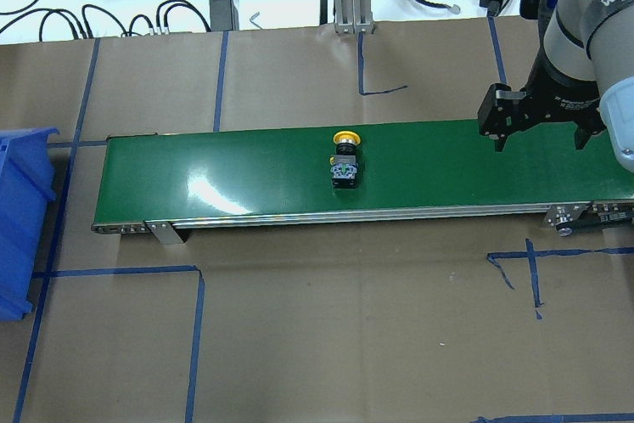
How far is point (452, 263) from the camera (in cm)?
87.6
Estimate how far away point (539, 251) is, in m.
0.876
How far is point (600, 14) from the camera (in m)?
0.408
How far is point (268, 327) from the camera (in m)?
0.849
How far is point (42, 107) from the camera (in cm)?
104.3
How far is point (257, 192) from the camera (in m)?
0.866
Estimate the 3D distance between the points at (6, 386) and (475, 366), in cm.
65.7
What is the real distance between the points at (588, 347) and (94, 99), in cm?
90.6
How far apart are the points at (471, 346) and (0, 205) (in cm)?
67.9
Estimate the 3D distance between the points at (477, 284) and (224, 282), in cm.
37.3
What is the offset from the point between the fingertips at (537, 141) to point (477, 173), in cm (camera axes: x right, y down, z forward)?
-3.4, 0.9, 17.2
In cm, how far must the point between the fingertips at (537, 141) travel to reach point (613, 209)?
22.2
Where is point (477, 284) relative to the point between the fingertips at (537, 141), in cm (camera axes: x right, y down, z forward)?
-3.3, 17.0, 17.3
